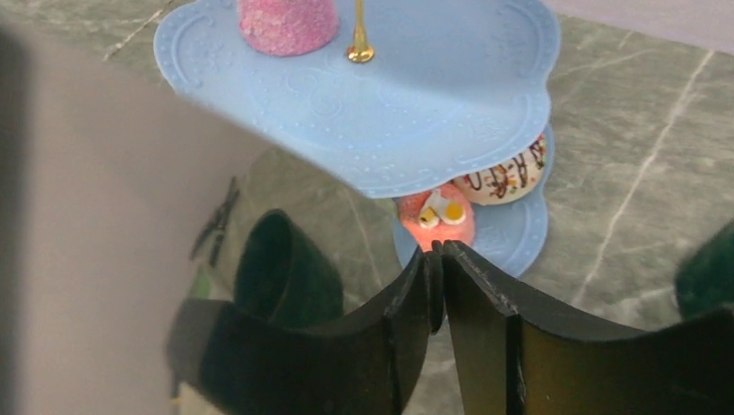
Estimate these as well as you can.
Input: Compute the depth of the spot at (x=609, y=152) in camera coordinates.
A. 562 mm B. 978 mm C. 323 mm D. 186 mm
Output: C.
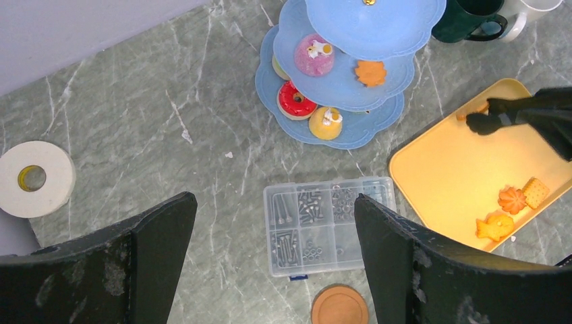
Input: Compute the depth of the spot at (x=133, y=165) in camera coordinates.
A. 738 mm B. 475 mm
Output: B.
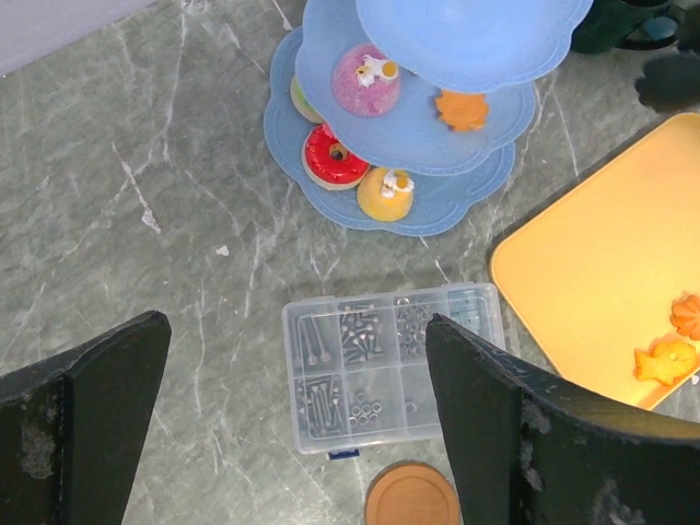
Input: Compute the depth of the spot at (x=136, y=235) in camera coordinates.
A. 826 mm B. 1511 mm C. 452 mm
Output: C.
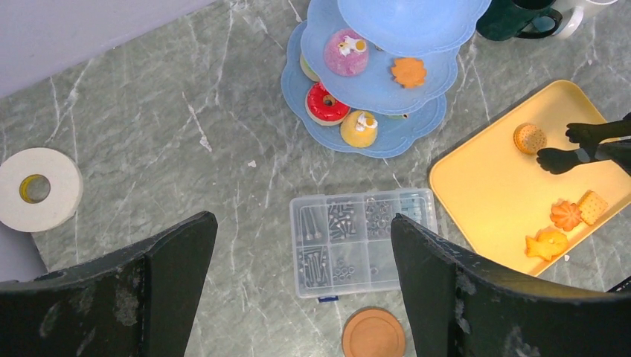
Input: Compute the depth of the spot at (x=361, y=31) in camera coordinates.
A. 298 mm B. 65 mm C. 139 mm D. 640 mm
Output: A.
